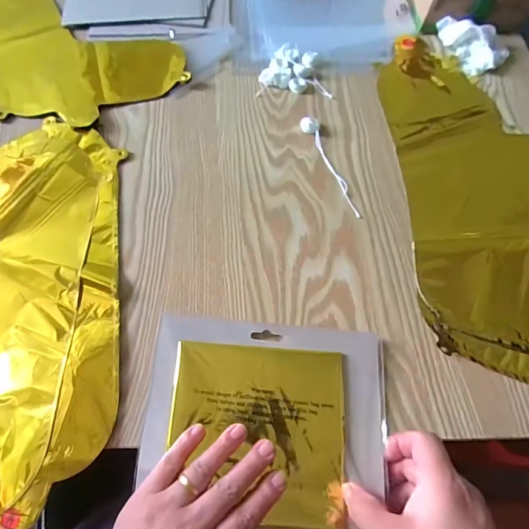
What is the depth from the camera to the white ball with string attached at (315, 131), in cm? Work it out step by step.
Edge pixels: (300, 120), (361, 216)
Actual size across the view ≈ 12.4 cm
Size in pixels = sqrt((361 - 300)^2 + (216 - 120)^2) = 114 px
Focal length ≈ 380 px
Depth = focal length * actual size / size in pixels = 380 * 12.4 / 114 = 41.3 cm
